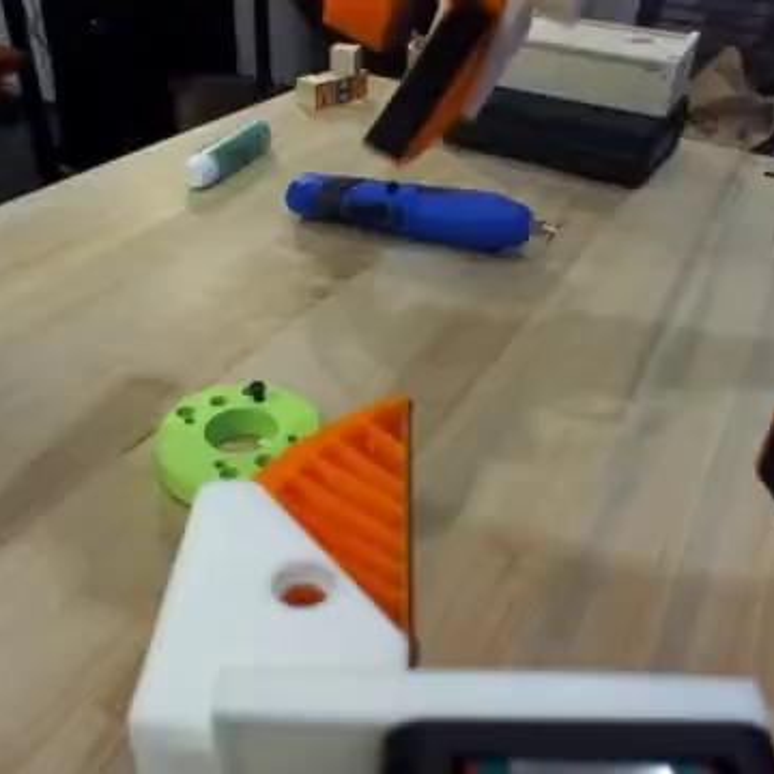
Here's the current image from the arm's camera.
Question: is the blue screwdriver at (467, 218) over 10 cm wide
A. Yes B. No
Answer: B.

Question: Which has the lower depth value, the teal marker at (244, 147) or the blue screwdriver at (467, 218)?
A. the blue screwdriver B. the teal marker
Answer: A.

